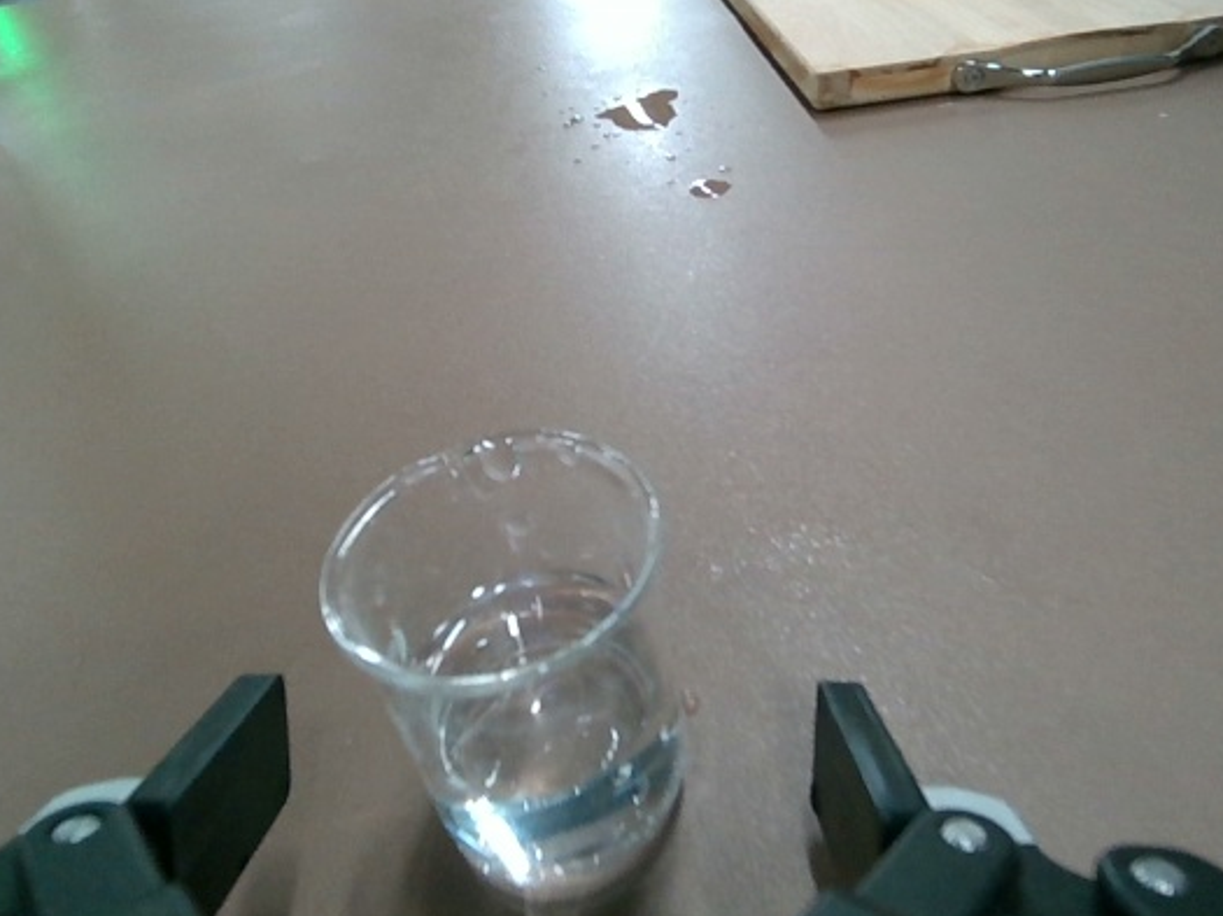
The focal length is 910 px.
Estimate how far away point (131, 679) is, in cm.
18.8
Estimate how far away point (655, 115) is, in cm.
41.3
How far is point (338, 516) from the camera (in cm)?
22.1
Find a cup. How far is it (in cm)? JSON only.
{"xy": [485, 579], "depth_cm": 17.0}
